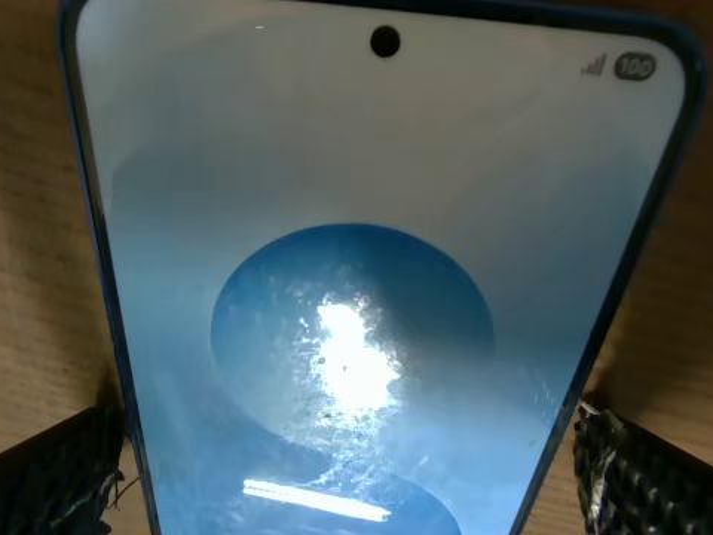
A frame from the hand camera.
The spot at (618, 384) and the spot at (101, 72) differ in depth, and the closer of them is the spot at (101, 72).
Along the camera's viewing axis, the spot at (280, 367) is 8.2cm out.
The spot at (394, 367) has a depth from the camera of 8.1cm.
From the viewpoint of this photo, the spot at (600, 240) is 7.1cm away.
Measured in 3D, the distance from the spot at (101, 72) to the spot at (280, 367) is 5.1cm.
Along the camera's viewing axis, the spot at (440, 300) is 7.5cm out.
From the spot at (394, 367) to the spot at (440, 300) it is 1.5cm.
The photo places the spot at (590, 326) at a depth of 7.8cm.
